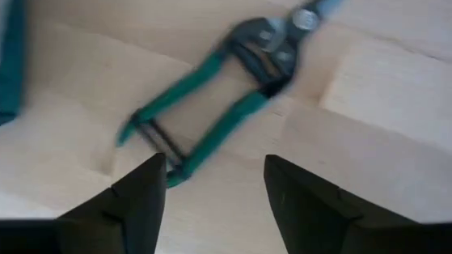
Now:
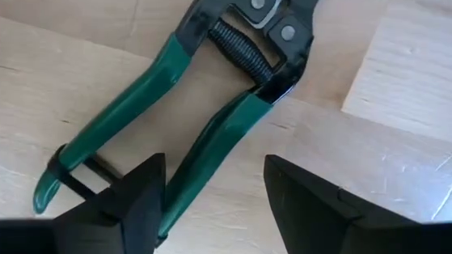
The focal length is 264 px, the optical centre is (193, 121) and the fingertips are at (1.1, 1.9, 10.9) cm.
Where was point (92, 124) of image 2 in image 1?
[156, 99]
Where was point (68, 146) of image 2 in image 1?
[141, 109]
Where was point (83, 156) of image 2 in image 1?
[149, 117]
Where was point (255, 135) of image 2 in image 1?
[258, 119]
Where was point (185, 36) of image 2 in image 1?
[219, 53]
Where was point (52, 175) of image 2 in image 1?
[131, 124]
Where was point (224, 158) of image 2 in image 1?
[235, 133]
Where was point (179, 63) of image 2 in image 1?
[213, 69]
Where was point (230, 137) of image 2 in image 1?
[240, 120]
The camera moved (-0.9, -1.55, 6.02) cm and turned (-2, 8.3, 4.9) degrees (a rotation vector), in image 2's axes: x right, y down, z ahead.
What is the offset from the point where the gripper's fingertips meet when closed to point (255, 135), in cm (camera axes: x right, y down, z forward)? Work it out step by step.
In image 1: (258, 119)
Lens distortion: small
With the camera's turn undone = (258, 119) rotated by (2, -8.3, -4.9) degrees = (218, 106)
Parallax in x = 218 - 255 = -37 px
Pixels from centre = 218 - 193 = 25 px
Depth = (focal length * move right - pixels from centre * move ahead) / parallax = (264 * (-0.9) - 25 * 6.02) / (-37) = (-237.6 - 150.5) / (-37) = -388.1 / (-37) = 10.5 cm
Right of the camera = (x - centre x) * depth / focal length = (255 - 193) * 10.5 / 264 = 2.5 cm
Down from the camera = (y - centre y) * depth / focal length = (135 - 121) * 10.5 / 264 = 0.6 cm
Offset = (right, down, depth) - fingertips = (2.5, 0.6, 10.5) - (1.1, 1.9, 10.9) = (1.4, -1.3, -0.4) cm
Would closing now pinch that exact spot? maybe
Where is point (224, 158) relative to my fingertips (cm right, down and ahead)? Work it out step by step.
In image 1: (235, 133)
Lens distortion: small
With the camera's turn undone = (235, 133) rotated by (2, -8.3, -4.9) degrees = (197, 122)
Parallax in y = 122 - 158 = -36 px
Pixels from centre = 122 - 121 = 1 px
Depth = (focal length * move down - pixels from centre * move ahead) / parallax = (264 * (-1.55) - 1 * 6.02) / (-36) = (-409.2 - 6.02) / (-36) = -415.22 / (-36) = 11.5 cm
Right of the camera = (x - centre x) * depth / focal length = (224 - 193) * 11.5 / 264 = 1.4 cm
Down from the camera = (y - centre y) * depth / focal length = (158 - 121) * 11.5 / 264 = 1.6 cm
Offset = (right, down, depth) - fingertips = (1.4, 1.6, 11.5) - (1.1, 1.9, 10.9) = (0.3, -0.3, 0.6) cm
Would closing now pinch that exact spot? maybe
